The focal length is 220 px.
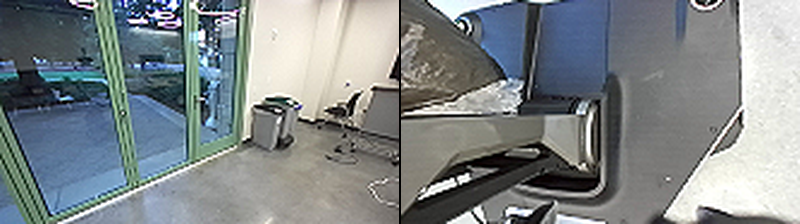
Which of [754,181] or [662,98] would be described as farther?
[754,181]

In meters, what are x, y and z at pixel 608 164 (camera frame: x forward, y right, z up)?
(0.398, 0.015, -0.095)

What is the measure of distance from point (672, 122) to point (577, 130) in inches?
6.55

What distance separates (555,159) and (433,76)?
167 millimetres

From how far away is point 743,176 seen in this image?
0.59m

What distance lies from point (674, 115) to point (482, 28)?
499mm

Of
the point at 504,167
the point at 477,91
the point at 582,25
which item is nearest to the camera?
the point at 504,167

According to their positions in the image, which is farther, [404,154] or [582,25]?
[582,25]

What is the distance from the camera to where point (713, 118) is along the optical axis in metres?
0.36

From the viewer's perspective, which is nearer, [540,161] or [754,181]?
[540,161]

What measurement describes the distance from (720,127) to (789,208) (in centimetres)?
43.3

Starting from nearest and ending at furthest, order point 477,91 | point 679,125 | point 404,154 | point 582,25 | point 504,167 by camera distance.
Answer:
point 404,154 → point 504,167 → point 477,91 → point 679,125 → point 582,25

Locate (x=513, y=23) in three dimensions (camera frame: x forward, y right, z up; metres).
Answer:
(0.512, -0.202, 0.209)

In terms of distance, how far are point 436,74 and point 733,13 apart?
16.95 inches

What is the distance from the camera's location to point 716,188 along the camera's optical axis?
24.21 inches

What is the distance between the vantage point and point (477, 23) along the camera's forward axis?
0.54 metres

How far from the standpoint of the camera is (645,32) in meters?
0.40

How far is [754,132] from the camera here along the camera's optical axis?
0.59 metres

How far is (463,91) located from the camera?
0.26m

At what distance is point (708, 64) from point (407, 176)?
399 millimetres

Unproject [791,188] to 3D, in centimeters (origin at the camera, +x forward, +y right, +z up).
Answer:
(58.5, 50.3, -20.3)

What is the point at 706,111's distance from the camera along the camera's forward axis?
0.37 meters

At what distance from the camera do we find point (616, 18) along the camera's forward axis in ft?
1.36
